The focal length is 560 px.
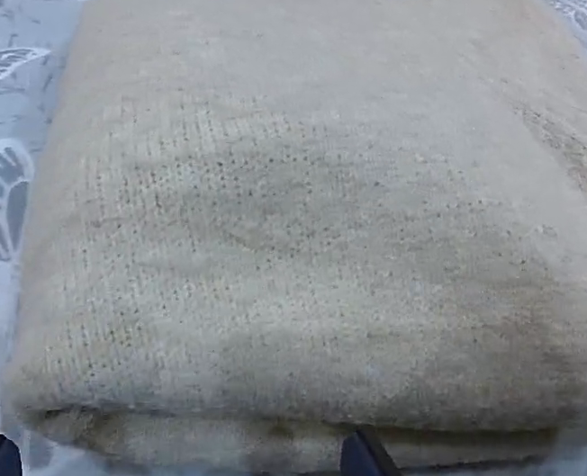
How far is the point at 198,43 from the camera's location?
0.579ft

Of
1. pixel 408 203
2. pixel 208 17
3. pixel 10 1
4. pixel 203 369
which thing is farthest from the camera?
pixel 10 1

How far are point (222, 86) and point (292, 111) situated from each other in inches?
0.90

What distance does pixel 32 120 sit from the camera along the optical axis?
26.1cm

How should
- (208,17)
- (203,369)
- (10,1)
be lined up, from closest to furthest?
(203,369) < (208,17) < (10,1)

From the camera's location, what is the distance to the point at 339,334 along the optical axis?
133 mm

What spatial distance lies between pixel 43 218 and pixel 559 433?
169mm

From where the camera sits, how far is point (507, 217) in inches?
5.67

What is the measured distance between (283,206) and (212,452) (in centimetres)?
6.8

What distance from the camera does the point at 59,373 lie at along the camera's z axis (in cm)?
11.5

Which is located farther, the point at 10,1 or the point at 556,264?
the point at 10,1

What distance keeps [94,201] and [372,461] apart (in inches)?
3.49

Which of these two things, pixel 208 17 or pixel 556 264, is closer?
pixel 556 264

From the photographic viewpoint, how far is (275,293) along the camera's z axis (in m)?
0.13

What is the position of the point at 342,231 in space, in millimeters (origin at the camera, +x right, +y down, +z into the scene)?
(13, -2, 142)

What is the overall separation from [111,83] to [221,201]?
2.36 inches

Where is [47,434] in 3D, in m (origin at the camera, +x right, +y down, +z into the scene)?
(-0.064, 0.052, 0.130)

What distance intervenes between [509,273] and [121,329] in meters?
0.10

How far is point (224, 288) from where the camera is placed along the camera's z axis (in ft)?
0.43

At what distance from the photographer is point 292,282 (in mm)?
137

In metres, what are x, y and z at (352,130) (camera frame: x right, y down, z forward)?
(0.017, -0.029, 0.149)

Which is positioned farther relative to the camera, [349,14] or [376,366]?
[349,14]

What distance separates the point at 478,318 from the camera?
13.7 cm
